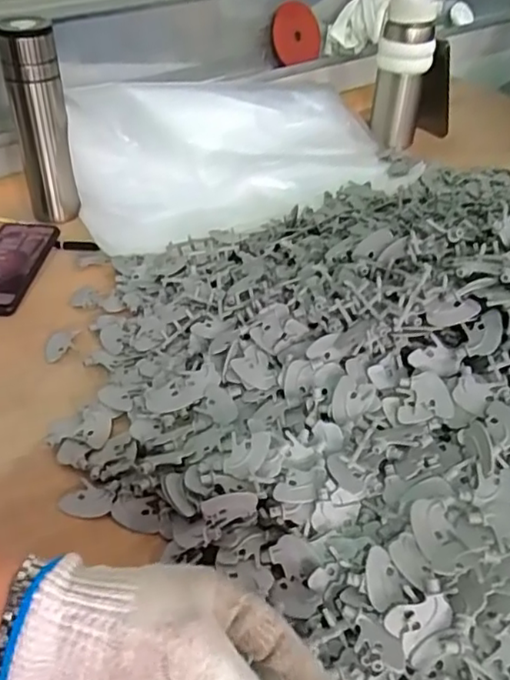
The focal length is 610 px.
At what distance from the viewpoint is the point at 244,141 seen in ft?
3.171

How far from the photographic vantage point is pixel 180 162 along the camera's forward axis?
0.870 m

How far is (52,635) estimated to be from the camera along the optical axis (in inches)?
10.70

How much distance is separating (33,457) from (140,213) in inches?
15.96

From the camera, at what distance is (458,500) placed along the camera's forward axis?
44.9 centimetres

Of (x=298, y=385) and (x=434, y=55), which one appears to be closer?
(x=298, y=385)

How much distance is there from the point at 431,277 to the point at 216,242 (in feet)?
0.932

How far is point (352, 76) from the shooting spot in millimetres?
1298

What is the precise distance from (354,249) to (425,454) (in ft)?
0.800

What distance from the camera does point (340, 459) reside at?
480mm

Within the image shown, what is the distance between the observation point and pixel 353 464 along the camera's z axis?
0.480 metres

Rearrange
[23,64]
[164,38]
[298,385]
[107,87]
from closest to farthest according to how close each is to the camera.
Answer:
[298,385]
[23,64]
[107,87]
[164,38]

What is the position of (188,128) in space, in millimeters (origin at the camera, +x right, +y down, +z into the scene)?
(-98, -308, 914)

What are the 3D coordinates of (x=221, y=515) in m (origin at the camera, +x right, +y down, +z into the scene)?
(-0.026, 0.131, 0.454)

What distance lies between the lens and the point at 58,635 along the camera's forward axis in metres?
0.272

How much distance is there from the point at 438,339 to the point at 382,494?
0.513 feet

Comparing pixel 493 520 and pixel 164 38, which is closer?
pixel 493 520

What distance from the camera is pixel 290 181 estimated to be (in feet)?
2.982

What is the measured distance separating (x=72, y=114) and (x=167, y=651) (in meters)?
0.683

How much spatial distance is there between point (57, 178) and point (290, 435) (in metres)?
0.497

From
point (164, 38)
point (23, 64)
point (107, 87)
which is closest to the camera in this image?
point (23, 64)

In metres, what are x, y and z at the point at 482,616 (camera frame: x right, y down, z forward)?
(0.147, 0.179, 0.397)

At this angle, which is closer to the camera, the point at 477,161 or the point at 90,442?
the point at 90,442
